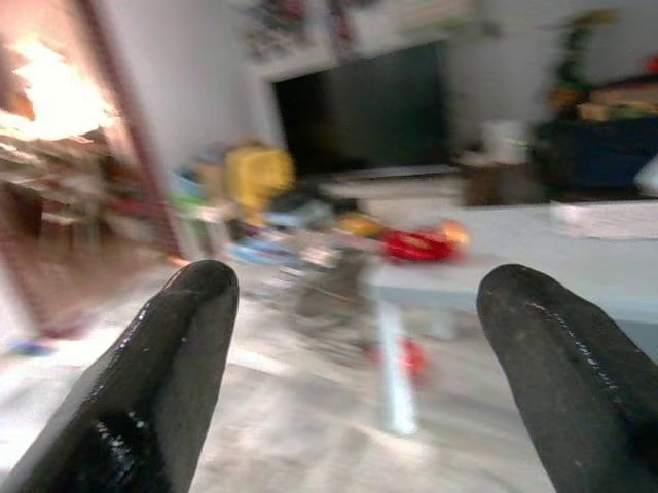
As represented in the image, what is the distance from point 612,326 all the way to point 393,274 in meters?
0.871

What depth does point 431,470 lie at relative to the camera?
3.105 feet

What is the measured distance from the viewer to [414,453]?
99.9cm

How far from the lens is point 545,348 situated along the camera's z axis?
0.073 m

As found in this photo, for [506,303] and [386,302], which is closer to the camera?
[506,303]

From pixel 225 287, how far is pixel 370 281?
33.44 inches

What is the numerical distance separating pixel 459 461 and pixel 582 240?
56.9 cm

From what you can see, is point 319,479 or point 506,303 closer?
point 506,303

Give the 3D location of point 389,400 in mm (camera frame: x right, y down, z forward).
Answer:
(141, 384, 1029)

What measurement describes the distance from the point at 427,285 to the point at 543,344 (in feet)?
2.694

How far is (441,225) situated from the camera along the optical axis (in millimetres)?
927

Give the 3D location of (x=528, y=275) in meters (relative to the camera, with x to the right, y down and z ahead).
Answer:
(0.044, 0.007, 0.094)

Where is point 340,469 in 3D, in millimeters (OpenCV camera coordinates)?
(21, 542, 1000)

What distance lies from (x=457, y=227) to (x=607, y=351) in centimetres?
88.2

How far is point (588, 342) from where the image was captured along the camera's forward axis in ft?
0.219

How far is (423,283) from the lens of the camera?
34.61 inches

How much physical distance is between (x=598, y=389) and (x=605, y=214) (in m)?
1.112

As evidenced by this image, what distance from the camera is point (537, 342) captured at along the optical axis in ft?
0.249

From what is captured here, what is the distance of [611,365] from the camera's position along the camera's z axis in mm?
62

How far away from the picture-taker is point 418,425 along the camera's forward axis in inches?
42.18
